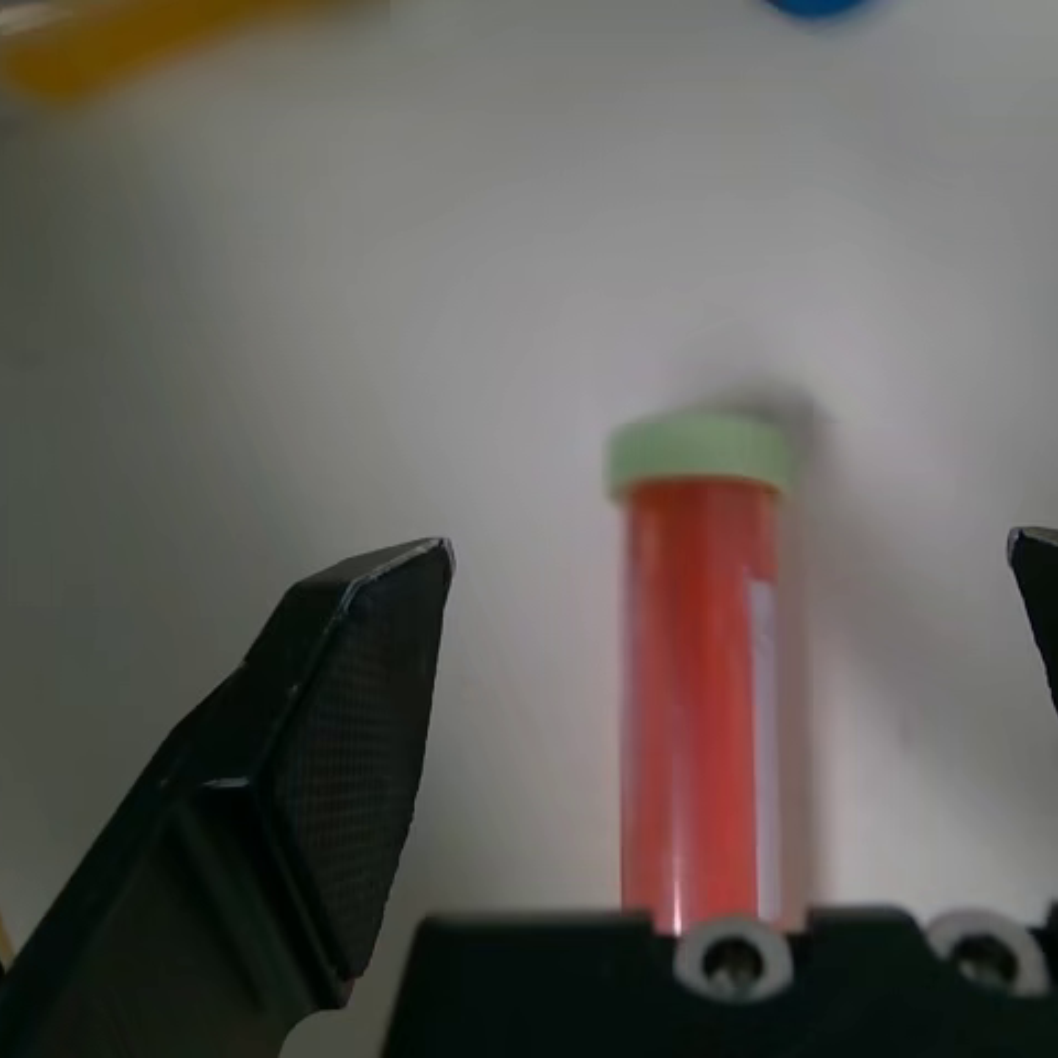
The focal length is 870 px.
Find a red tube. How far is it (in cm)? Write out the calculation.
Location: (706, 662)
Opposite edges: (624, 673), (774, 673)
Span in the image = 774 - 624 = 150 px
Physical span ≈ 2.7 cm
Depth = focal length * physical span / span in the image = 870 * 2.7 / 150 = 15.7 cm
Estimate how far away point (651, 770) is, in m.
0.147
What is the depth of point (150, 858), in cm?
5.6
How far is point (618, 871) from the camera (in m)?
0.158
